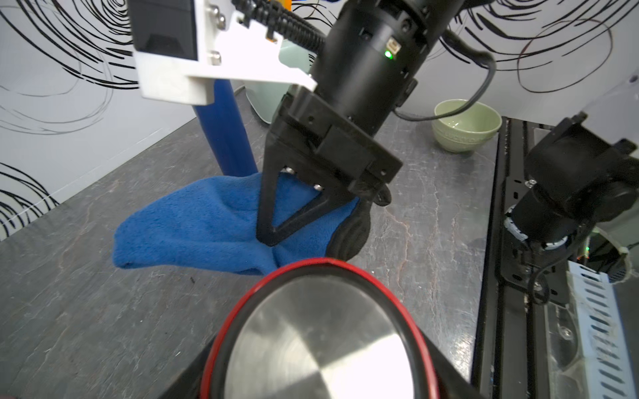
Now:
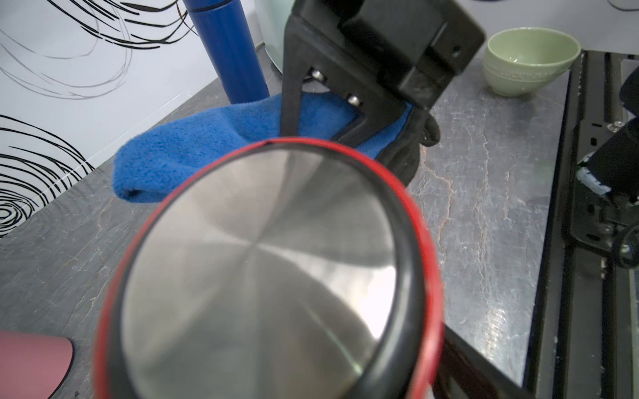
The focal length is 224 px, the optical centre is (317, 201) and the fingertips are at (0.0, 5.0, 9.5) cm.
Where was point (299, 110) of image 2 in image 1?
[275, 190]
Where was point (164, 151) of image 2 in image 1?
[161, 227]
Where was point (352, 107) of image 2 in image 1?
[317, 190]
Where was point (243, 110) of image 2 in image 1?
[228, 184]
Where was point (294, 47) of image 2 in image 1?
[272, 153]
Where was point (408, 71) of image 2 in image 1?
[353, 181]
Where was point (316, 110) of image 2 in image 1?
[289, 188]
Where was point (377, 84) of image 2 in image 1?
[334, 177]
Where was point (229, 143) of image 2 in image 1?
[216, 215]
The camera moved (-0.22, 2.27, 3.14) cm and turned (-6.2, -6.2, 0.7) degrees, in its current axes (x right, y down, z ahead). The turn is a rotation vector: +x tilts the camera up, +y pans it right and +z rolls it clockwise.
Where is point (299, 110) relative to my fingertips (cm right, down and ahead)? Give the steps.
Same point in image 1: (275, 190)
Lens distortion: small
Corrected for the turn = (275, 190) rotated by (6.2, 6.2, -0.7) degrees = (299, 166)
Shift in y = 166 - 110 = 56 px
Pixels from centre = 166 - 201 = -35 px
Depth = (focal length * move down - pixels from centre * move ahead) / shift = (224 * 2.27 - (-35) * 3.14) / 56 = (508.48 - (-109.9)) / 56 = 618.38 / 56 = 11.0 cm
Right of the camera ≈ -0.9 cm
Down from the camera ≈ -4.2 cm
Offset = (right, down, depth) - fingertips = (-0.9, -4.2, 11.0) - (0.0, 5.0, 9.5) = (-0.9, -9.2, 1.5) cm
Would the fingertips close on that exact spot? no
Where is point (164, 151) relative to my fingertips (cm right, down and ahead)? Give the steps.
Same point in image 1: (161, 227)
Lens distortion: small, but non-square pixels can throw off triangulation
Depth ≈ 10.9 cm
Right of the camera = (x - centre x) * depth / focal length = (164 - 317) * 10.9 / 224 = -7.4 cm
Down from the camera = (y - centre y) * depth / focal length = (151 - 201) * 10.9 / 224 = -2.4 cm
Offset = (right, down, depth) - fingertips = (-7.4, -2.4, 10.9) - (0.0, 5.0, 9.5) = (-7.4, -7.4, 1.4) cm
Would the fingertips close on that exact spot? no
